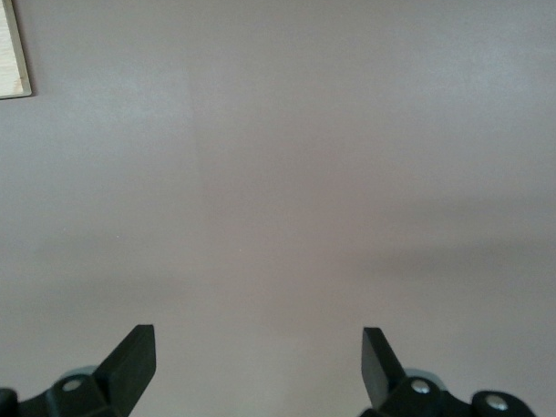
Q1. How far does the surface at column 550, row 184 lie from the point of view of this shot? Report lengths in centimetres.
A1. 50.0 cm

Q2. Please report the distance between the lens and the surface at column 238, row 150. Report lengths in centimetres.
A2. 51.5 cm

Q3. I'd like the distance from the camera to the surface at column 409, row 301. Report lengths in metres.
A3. 0.550 m

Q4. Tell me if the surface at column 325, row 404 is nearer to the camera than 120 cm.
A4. yes

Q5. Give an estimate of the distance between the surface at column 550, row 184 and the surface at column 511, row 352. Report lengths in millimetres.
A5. 276 mm

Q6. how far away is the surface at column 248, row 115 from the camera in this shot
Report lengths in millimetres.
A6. 504 mm

